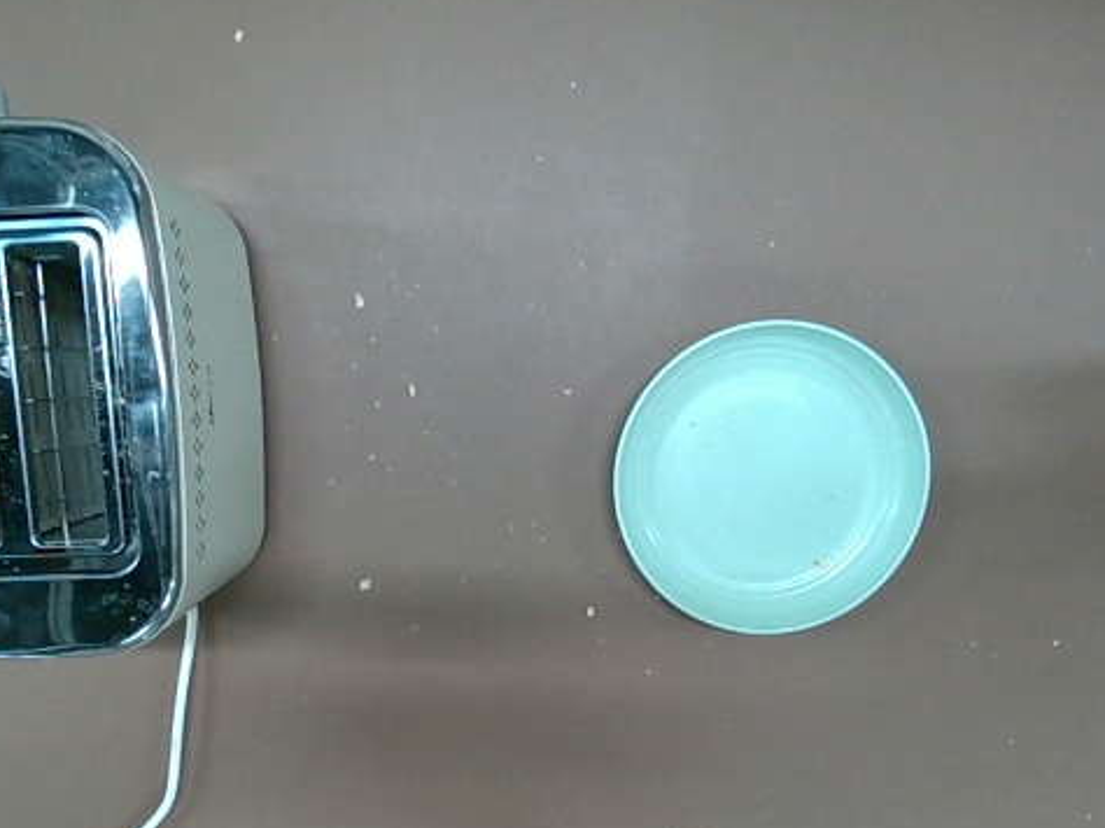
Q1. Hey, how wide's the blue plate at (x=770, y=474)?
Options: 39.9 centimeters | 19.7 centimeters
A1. 19.7 centimeters

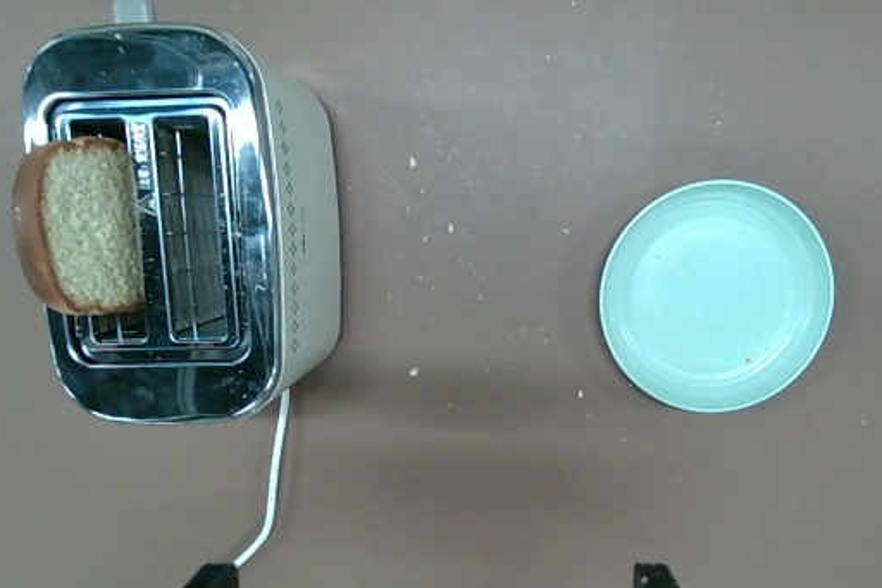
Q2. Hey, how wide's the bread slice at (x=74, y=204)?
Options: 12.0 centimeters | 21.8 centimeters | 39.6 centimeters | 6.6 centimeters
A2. 6.6 centimeters

